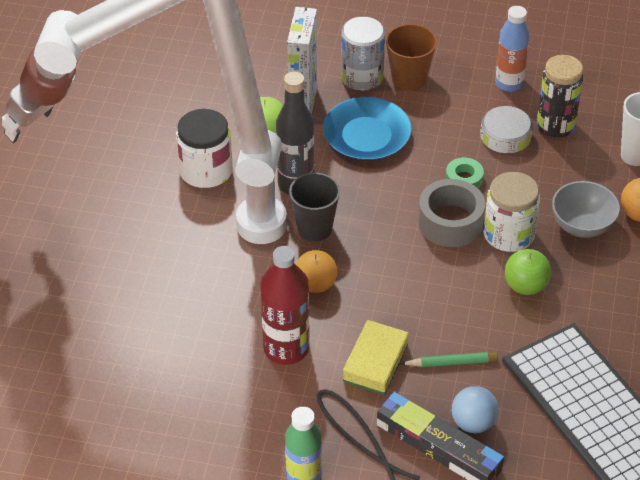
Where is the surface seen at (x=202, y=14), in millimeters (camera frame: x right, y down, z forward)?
(-212, -407, 2972)

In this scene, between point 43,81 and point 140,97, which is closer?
point 43,81

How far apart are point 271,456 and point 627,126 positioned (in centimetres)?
81.3

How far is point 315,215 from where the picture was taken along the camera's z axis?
2550 millimetres

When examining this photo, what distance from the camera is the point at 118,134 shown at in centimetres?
277.0

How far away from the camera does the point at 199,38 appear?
293.0 cm

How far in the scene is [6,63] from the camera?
288.7 centimetres

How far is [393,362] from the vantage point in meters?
2.413

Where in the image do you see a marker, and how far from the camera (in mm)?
(453,359), 2437 mm

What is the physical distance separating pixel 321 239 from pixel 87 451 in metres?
0.520

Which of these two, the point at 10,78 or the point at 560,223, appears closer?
the point at 560,223

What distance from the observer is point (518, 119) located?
274.2cm

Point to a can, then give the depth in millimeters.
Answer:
(506, 129), 2726 millimeters

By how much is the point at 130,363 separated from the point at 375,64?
0.702 metres

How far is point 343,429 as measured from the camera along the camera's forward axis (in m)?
2.365

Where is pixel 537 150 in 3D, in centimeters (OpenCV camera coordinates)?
(36.2, -14.9, 274.3)

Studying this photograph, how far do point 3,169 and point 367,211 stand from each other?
1.986ft

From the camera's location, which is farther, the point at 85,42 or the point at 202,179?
the point at 202,179

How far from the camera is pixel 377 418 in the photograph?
7.753ft
